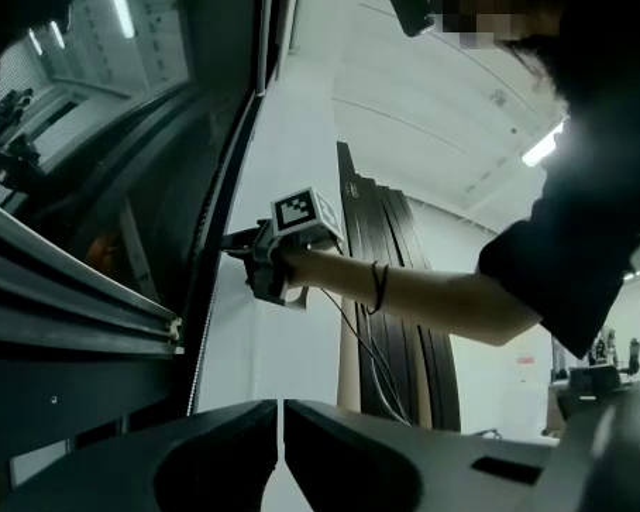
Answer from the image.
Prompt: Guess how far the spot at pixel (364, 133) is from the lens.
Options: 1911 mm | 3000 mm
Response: 1911 mm

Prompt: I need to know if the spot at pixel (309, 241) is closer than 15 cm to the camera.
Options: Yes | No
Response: No

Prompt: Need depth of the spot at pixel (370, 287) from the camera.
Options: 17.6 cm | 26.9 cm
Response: 26.9 cm

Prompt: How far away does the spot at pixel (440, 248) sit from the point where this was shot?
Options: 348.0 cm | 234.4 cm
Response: 234.4 cm

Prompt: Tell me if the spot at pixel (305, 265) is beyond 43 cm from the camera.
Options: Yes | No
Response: No

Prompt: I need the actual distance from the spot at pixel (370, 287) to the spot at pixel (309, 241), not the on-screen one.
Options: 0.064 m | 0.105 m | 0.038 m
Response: 0.105 m

